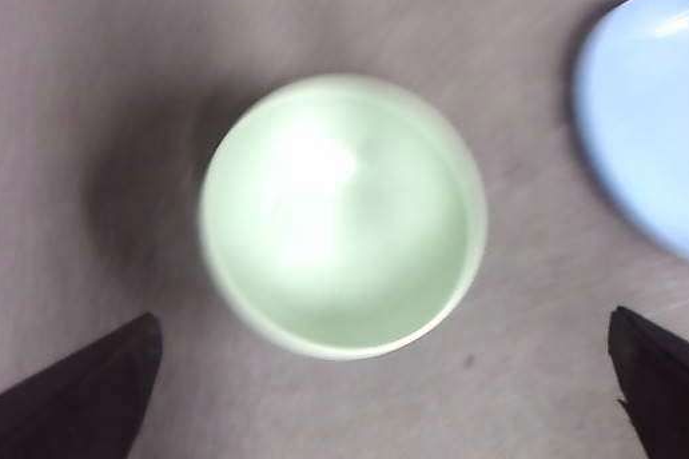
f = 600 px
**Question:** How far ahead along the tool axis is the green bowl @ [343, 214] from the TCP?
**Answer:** The forward offset of the green bowl @ [343, 214] from the gripper's fingertips along the gripper's pointing direction is 21.0 centimeters.

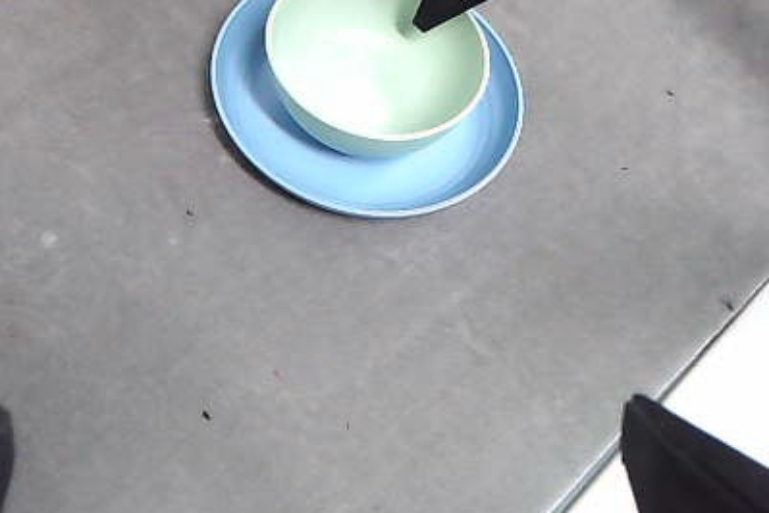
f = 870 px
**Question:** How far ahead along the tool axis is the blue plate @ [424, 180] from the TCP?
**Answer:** The forward offset of the blue plate @ [424, 180] from the gripper's fingertips along the gripper's pointing direction is 40.7 centimeters.

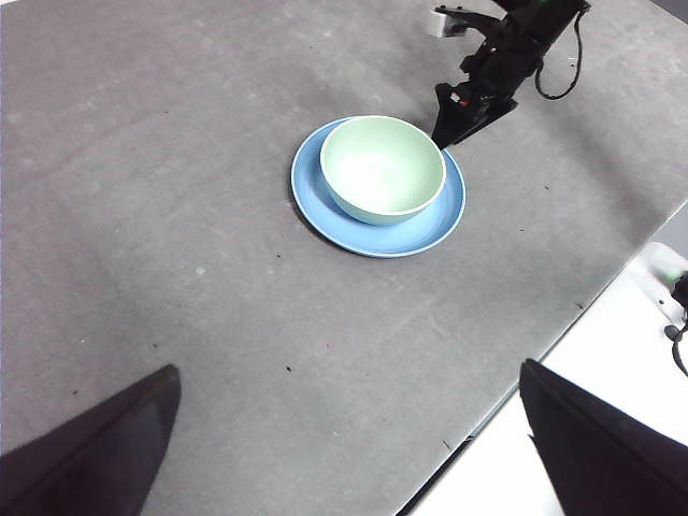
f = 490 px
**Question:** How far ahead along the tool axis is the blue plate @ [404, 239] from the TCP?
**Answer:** The forward offset of the blue plate @ [404, 239] from the gripper's fingertips along the gripper's pointing direction is 40.5 centimeters.

